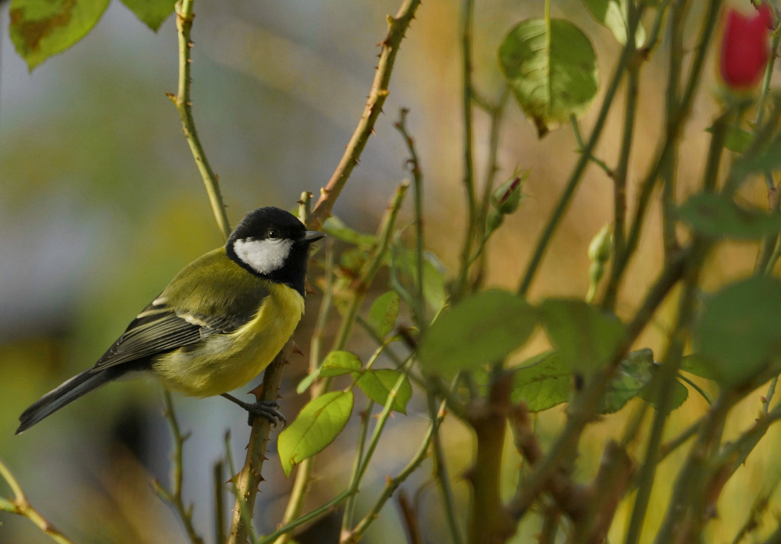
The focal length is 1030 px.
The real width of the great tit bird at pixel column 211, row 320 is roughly 6.3 centimeters.
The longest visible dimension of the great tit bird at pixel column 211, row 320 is 13.0 centimeters.
